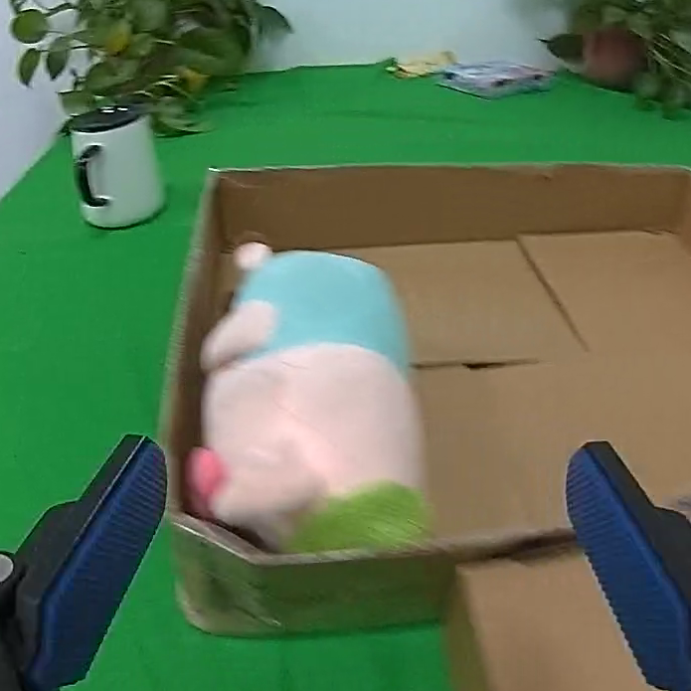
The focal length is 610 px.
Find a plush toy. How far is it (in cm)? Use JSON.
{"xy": [307, 460], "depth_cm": 22.8}
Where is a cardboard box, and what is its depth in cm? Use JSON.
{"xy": [578, 303], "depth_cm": 44.3}
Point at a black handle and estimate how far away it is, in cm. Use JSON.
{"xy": [91, 151], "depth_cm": 53.1}
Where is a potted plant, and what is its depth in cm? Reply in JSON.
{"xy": [649, 21], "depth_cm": 92.8}
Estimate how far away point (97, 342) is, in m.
0.419
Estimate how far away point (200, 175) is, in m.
0.691
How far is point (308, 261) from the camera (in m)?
0.317
